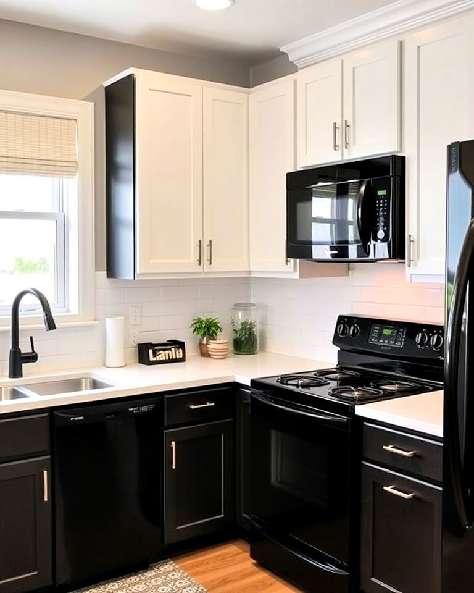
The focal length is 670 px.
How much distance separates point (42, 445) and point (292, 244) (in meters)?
1.49

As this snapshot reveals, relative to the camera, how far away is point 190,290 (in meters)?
3.84

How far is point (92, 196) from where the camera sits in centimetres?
347

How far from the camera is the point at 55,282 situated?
11.4ft

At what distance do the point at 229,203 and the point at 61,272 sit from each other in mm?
953

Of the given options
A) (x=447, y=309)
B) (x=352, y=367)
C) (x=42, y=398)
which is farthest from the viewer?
(x=352, y=367)

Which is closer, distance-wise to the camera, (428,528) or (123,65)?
(428,528)

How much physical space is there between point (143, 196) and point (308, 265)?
0.89m

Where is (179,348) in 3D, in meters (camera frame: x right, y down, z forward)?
(-0.31, 0.28, 3.61)

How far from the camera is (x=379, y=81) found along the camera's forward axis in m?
2.89

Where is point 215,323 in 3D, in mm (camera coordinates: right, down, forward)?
(-124, 155, 3801)

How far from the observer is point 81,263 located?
345 cm

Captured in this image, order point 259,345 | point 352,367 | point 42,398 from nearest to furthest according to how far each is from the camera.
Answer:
point 42,398
point 352,367
point 259,345

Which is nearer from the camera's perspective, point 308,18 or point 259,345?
point 308,18

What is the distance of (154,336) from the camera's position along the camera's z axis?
371 centimetres

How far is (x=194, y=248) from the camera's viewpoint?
3.46m

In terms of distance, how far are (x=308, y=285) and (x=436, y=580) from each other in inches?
70.5

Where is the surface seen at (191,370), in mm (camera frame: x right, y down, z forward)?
(-230, 371, 3363)

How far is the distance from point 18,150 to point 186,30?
3.32 feet

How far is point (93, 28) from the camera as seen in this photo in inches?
129

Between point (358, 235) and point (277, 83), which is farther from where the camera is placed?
point (277, 83)

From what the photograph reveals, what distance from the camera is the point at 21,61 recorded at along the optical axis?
3.23m

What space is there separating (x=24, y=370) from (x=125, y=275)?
670 millimetres
